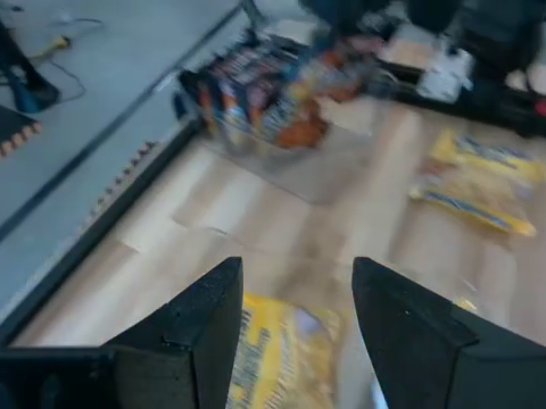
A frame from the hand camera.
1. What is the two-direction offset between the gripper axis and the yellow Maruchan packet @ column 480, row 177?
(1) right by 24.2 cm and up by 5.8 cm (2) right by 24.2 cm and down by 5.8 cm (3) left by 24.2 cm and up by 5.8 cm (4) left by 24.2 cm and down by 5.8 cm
2
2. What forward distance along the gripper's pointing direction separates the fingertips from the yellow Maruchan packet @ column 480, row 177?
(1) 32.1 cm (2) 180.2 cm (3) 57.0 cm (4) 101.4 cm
1
